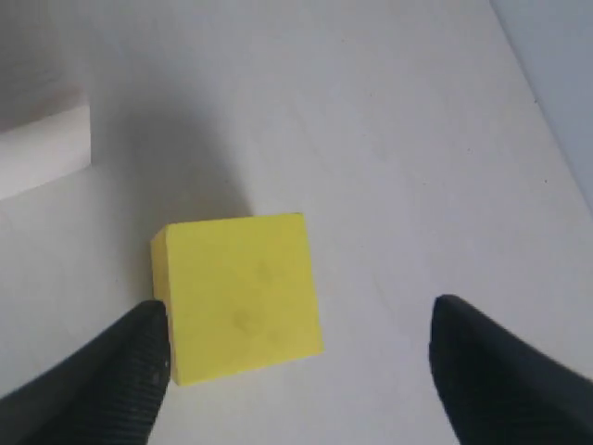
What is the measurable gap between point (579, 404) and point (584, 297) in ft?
1.067

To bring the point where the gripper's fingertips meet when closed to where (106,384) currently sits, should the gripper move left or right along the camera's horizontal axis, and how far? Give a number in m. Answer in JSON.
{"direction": "left", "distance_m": 0.036}

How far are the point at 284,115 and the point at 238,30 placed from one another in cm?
5.8

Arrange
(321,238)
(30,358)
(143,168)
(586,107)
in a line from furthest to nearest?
(586,107)
(321,238)
(143,168)
(30,358)

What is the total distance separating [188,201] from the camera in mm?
244

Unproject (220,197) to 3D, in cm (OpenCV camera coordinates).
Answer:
(-4.1, -0.3, 25.1)

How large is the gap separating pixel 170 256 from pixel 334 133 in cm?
14.9

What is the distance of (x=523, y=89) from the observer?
0.366m

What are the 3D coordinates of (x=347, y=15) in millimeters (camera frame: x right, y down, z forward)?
(36, -128, 312)

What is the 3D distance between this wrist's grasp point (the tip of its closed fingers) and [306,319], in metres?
0.072

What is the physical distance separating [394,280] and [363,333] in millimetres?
39

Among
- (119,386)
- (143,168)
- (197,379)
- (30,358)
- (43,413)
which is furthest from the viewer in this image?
(143,168)

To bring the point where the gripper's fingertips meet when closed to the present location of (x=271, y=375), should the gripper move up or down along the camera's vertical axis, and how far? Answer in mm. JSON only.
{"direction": "down", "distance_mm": 56}

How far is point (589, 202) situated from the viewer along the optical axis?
0.365 metres

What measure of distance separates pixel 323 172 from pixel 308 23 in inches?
3.93

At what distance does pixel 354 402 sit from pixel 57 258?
172 mm

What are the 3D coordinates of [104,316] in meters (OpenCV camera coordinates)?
(-0.090, 0.053, 0.217)

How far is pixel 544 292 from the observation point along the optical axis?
1.077 feet

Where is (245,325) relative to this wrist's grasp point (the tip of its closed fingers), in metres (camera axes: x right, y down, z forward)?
(-0.021, 0.014, 0.060)

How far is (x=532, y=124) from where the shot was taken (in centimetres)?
36.1

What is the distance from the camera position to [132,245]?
228 mm

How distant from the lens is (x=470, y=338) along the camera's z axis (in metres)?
0.096

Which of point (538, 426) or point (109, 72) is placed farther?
point (109, 72)

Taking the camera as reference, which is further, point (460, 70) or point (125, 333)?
point (460, 70)

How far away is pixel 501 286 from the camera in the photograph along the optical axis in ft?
1.031

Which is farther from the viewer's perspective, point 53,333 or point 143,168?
point 143,168

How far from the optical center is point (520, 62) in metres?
0.368
